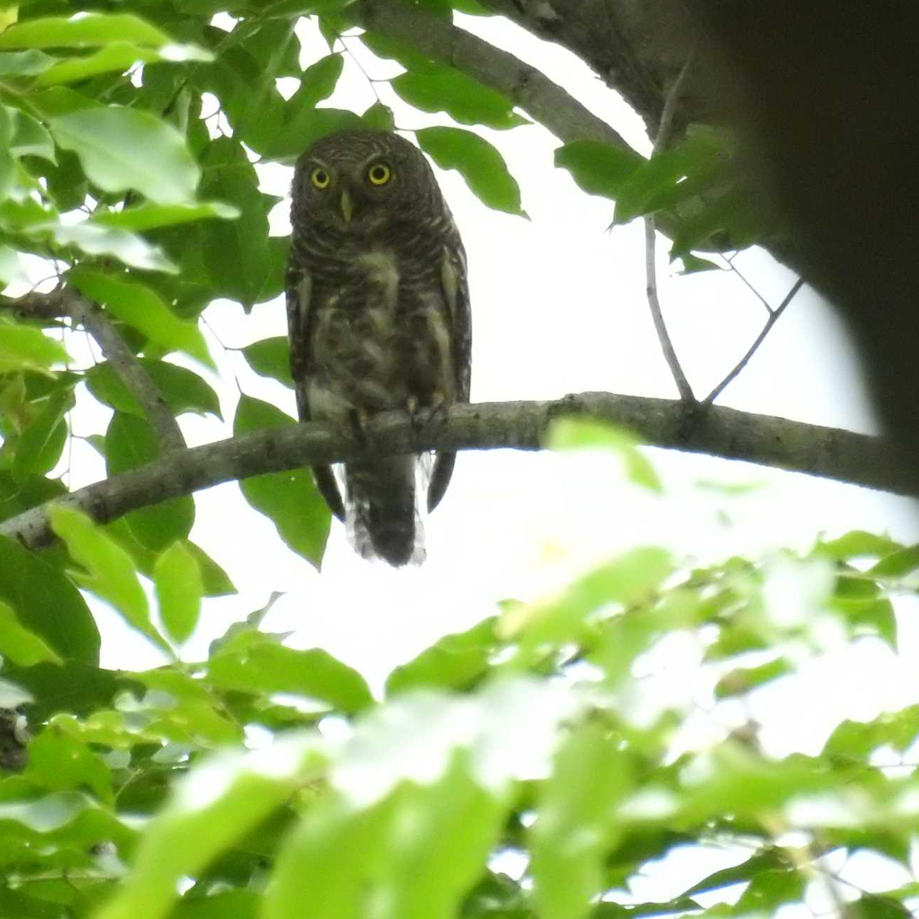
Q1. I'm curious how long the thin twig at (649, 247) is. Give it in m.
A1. 0.178 m

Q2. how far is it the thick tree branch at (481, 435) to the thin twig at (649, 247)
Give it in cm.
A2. 21.8 cm

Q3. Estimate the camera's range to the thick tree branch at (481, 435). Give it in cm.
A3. 149.9 cm

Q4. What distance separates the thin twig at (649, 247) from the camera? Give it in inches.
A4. 52.1 in

